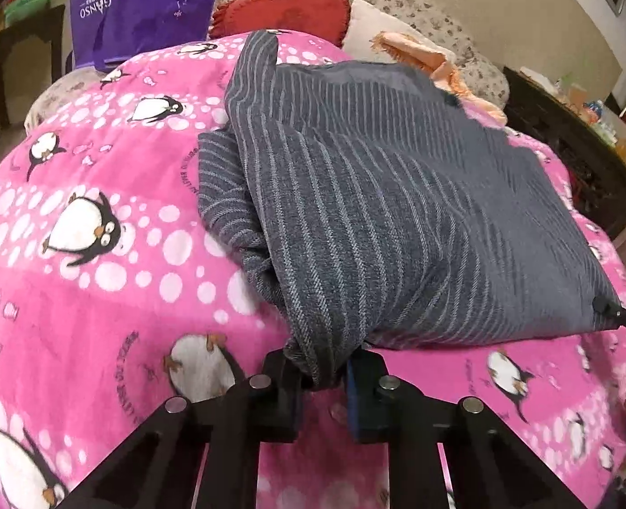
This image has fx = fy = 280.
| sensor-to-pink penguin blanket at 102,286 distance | 107 mm |
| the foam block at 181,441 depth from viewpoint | not in this picture |
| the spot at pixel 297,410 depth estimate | 72 mm |
